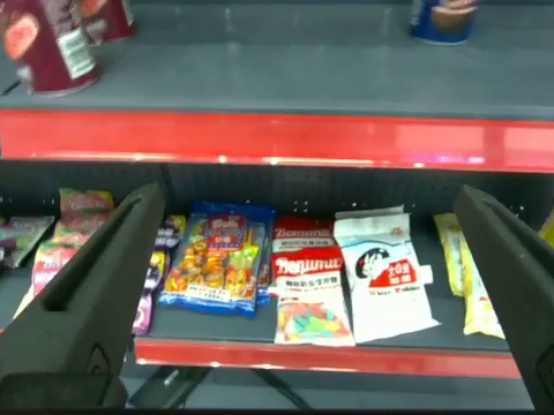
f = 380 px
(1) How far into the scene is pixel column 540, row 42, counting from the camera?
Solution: 0.406m
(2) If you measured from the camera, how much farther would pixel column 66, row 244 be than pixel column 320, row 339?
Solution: 0.107m
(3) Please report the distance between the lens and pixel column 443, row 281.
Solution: 0.665m
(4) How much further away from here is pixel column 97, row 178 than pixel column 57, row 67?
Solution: 0.462m
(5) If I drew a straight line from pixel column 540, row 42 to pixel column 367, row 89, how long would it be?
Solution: 0.235m
